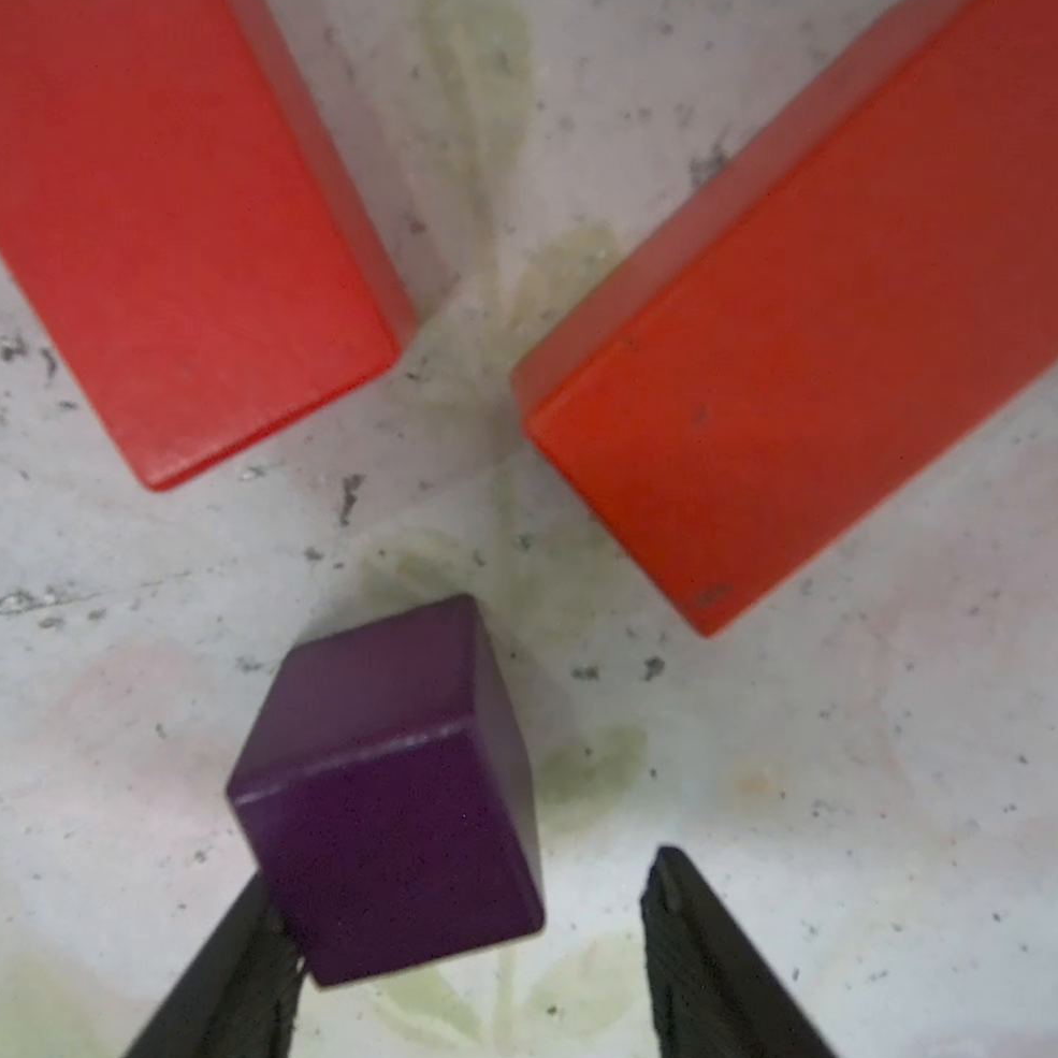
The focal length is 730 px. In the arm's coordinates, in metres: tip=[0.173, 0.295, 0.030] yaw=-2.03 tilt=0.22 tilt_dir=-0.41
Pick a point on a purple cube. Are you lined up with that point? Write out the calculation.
Purple cube: at (379, 794)
Where the gripper would land: (470, 899)
Gap right in the image ≈ -0.011 m
Gap up in the image ≈ 0.022 m
Image right, in the arm's axes = (cos(yaw), sin(yaw)) = (cos(-2.03), sin(-2.03)) = (-0.443, -0.896)
Image up, in the arm's axes = (-sin(yaw), cos(yaw)) = (0.896, -0.443)
Move = gap right * image right + gap up * image up = -0.011 * (-0.443, -0.896) + 0.022 * (0.896, -0.443) = (0.025, 0.000) m
New position = tip + move = (0.173, 0.295) + (0.025, 0.000) = (0.198, 0.295) m
Distance to move = sqrt(0.025^2 + 0.000^2) = 0.025 m
Lined up (within 0.02 m)? 0.025 >= 0.02, so no
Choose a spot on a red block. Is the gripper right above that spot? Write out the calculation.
Red block: at (1002, 167)
Where the gripper would land: (470, 899)
Gap right in the image ≈ 0.044 m
Gap up in the image ≈ 0.082 m
Image right, in the arm's axes = (cos(yaw), sin(yaw)) = (cos(-2.03), sin(-2.03)) = (-0.443, -0.896)
Image up, in the arm's axes = (-sin(yaw), cos(yaw)) = (0.896, -0.443)
Move = gap right * image right + gap up * image up = 0.044 * (-0.443, -0.896) + 0.082 * (0.896, -0.443) = (0.054, -0.076) m
New position = tip + move = (0.173, 0.295) + (0.054, -0.076) = (0.227, 0.219) m
Distance to move = sqrt(0.054^2 + (-0.076)^2) = 0.093 m
Lined up (within 0.02 m)? 0.093 >= 0.02, so no
